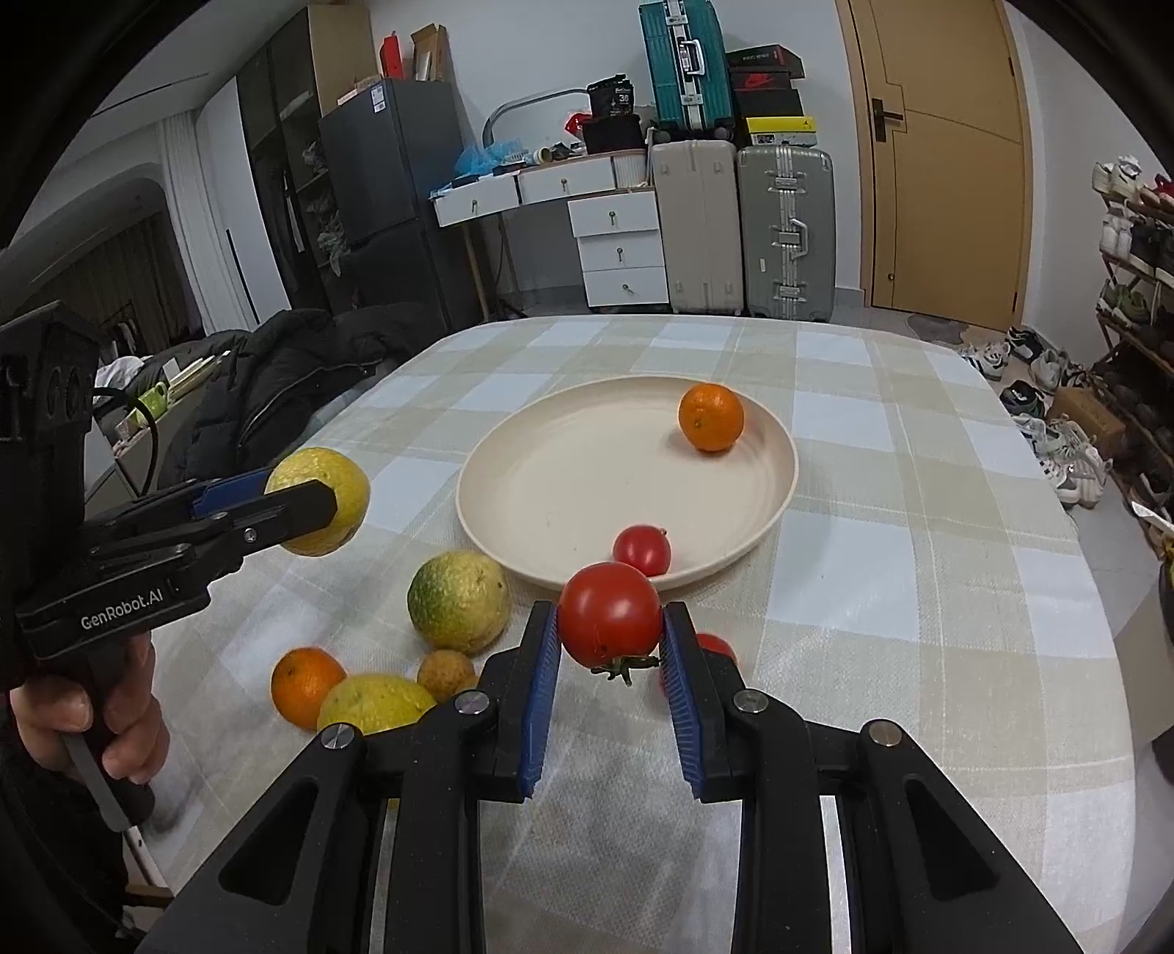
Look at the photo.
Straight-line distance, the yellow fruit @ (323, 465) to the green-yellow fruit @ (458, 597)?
80 mm
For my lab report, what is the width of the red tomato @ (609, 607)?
27 mm
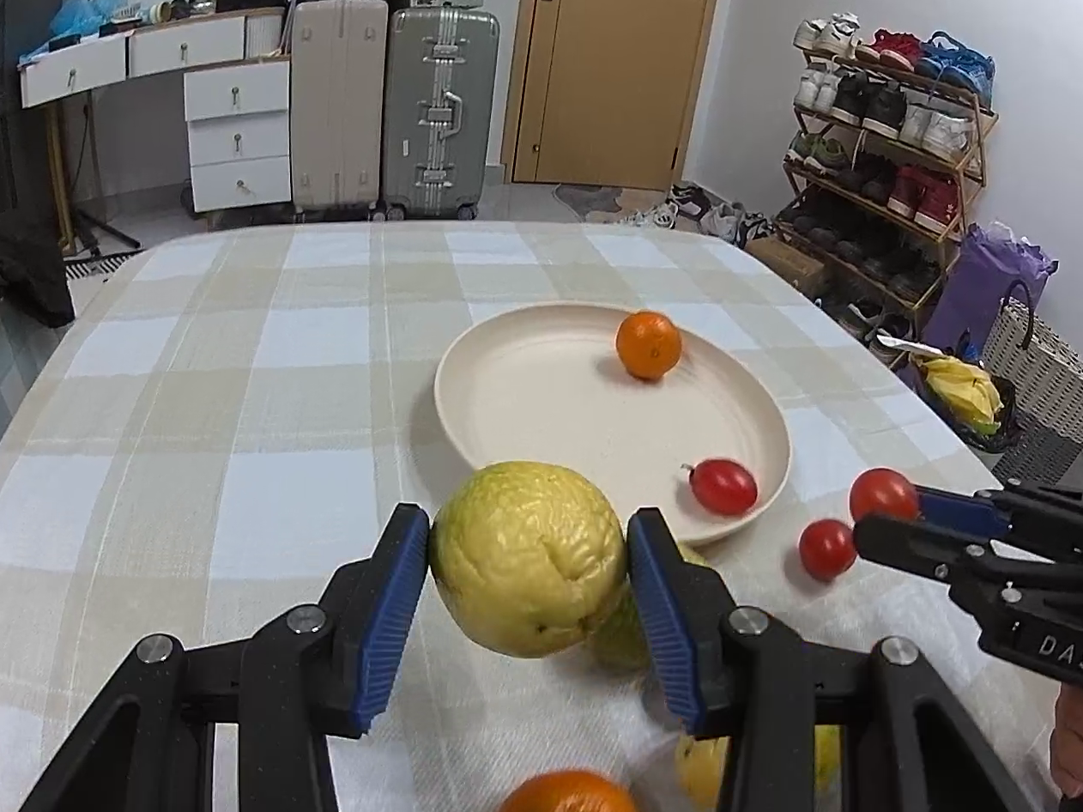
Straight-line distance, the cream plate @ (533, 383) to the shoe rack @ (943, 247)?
1527 mm
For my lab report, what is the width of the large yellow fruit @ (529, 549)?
43 mm
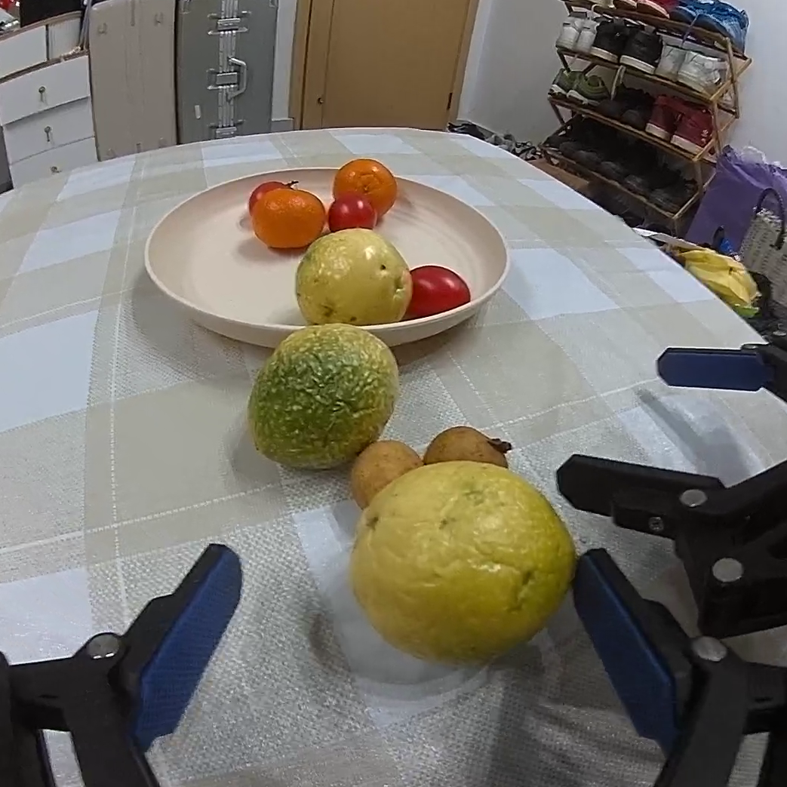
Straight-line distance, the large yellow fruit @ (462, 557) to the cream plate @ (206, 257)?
227 mm
